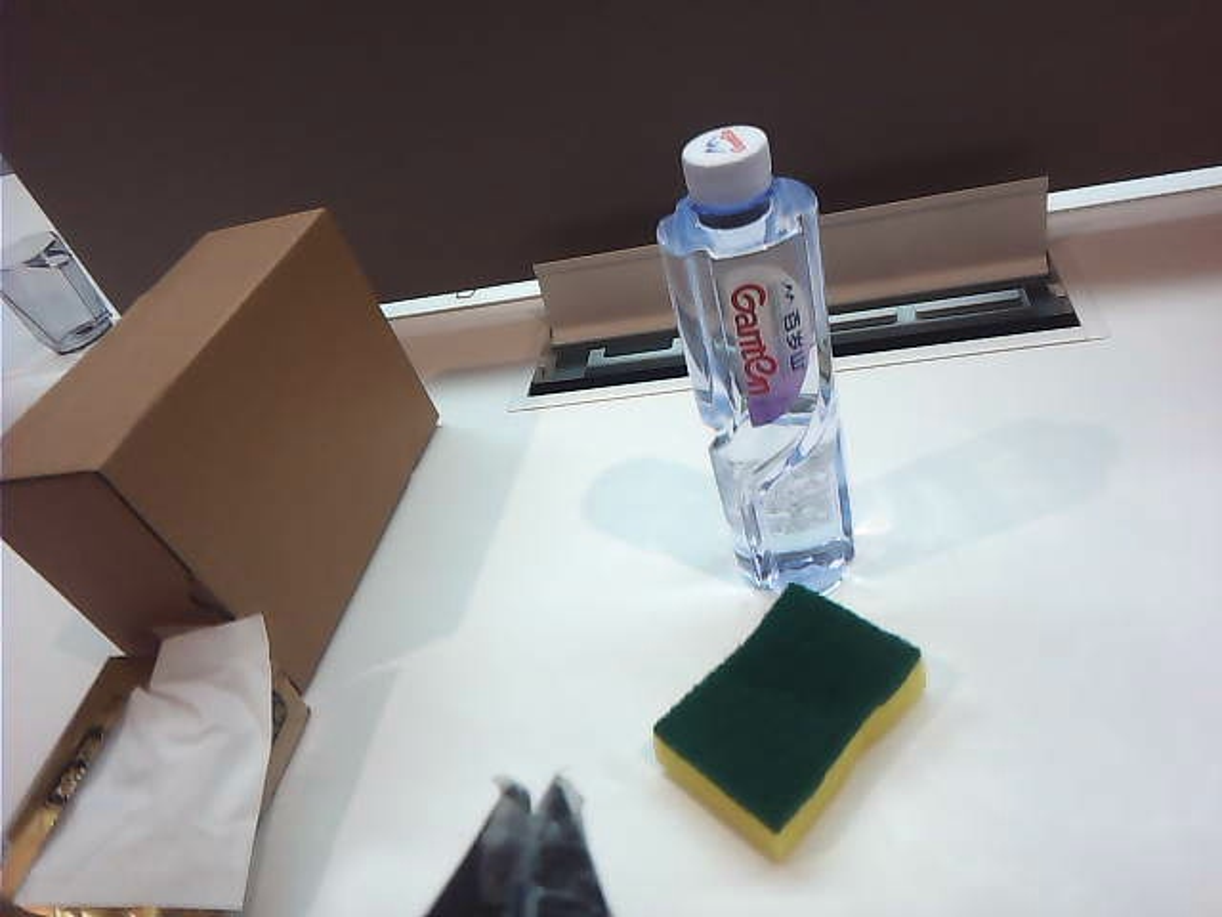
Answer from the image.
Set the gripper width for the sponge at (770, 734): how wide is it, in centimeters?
6.7 centimeters.
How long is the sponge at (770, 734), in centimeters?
10.5 centimeters.
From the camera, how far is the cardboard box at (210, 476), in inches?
16.7 inches.
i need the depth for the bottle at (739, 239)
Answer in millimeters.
319 millimeters.
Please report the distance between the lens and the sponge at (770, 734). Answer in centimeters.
36.3 centimeters.
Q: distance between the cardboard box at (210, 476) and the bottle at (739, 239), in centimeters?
27.9 centimeters.
